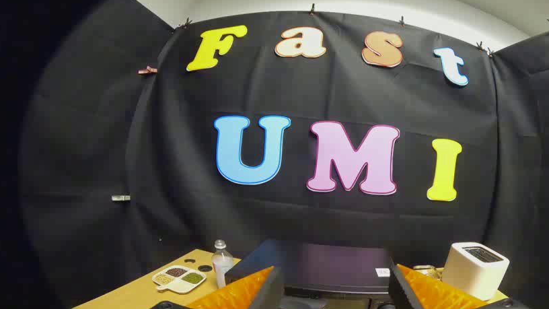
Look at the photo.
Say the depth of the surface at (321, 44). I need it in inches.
About 37.2 inches
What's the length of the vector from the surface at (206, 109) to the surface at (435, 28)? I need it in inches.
About 55.8 inches
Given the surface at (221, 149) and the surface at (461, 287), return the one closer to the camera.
The surface at (461, 287)
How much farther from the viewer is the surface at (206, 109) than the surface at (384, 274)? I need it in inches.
About 26.5 inches
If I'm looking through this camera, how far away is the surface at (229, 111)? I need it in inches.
About 38.1 inches
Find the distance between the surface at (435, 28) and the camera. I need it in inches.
About 34.6 inches
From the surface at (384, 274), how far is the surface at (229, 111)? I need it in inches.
About 35.5 inches
